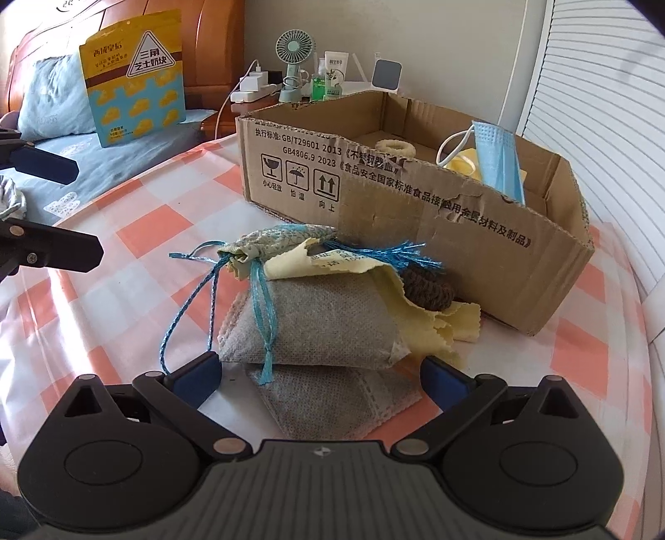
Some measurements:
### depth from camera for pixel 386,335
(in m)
Roughly 0.121m.

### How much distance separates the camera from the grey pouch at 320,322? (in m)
0.122m.

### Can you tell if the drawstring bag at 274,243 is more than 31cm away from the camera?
No.

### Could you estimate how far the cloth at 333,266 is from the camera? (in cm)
The cloth at 333,266 sits about 12.6cm away.

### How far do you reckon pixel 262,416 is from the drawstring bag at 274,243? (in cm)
About 8.6cm.

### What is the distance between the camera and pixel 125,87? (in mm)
492mm.

